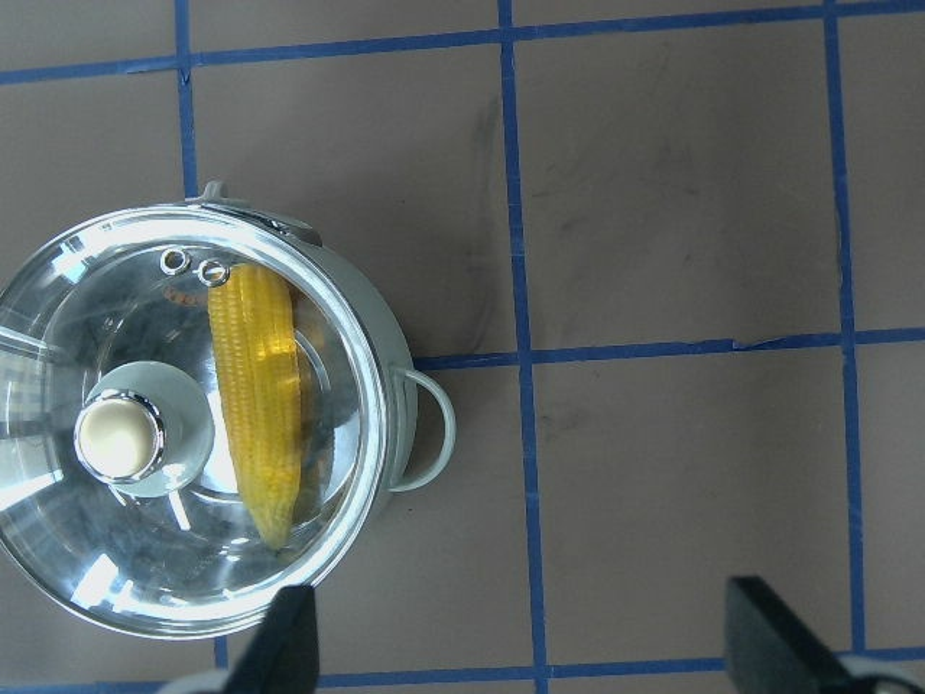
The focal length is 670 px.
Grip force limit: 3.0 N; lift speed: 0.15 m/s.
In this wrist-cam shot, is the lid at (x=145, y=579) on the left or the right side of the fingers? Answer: left
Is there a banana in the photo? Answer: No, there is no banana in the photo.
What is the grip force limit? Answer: The grip force limit is 3.0 N.
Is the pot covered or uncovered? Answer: Covered
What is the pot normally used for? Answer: Cooking food
